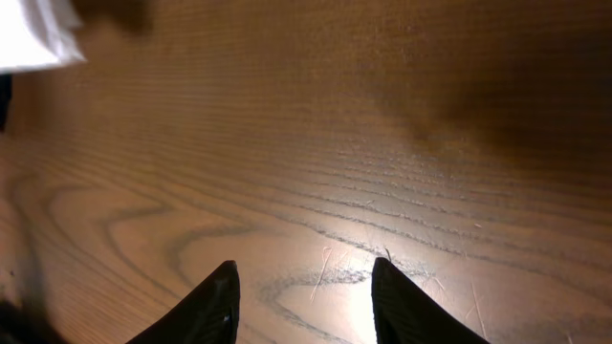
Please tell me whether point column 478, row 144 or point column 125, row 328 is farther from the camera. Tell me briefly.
Probably point column 125, row 328.
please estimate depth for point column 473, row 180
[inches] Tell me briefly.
That's 5.9 in.
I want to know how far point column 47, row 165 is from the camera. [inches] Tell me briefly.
It's roughly 13.3 in from the lens.
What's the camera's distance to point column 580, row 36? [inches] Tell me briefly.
It's about 5.0 in away.
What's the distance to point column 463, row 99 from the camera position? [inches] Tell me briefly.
Close to 5.9 in.
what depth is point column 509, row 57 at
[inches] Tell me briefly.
Close to 5.5 in.
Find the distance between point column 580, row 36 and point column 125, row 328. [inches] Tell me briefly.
Roughly 15.4 in.
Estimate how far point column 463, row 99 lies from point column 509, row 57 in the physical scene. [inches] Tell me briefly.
Approximately 1.0 in.
